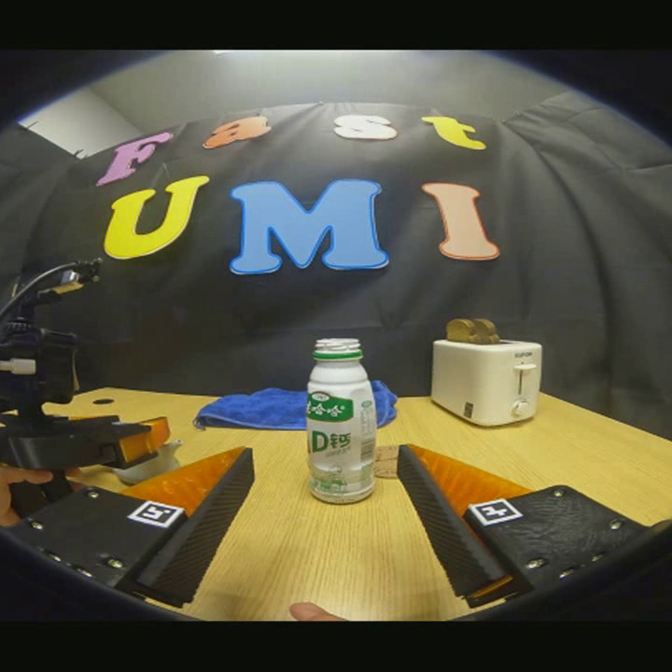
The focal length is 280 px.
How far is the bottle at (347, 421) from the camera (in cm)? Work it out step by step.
Real size ≈ 6.2 cm
Edge pixels: (305, 421), (376, 421)
Size in pixels = 376 - 305 = 71 px
Distance from the camera = focal length × real size / size in pixels = 280 × 6.2 / 71 = 24.5 cm
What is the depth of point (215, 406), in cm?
47.2
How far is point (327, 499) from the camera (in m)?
0.242
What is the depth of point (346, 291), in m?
0.600
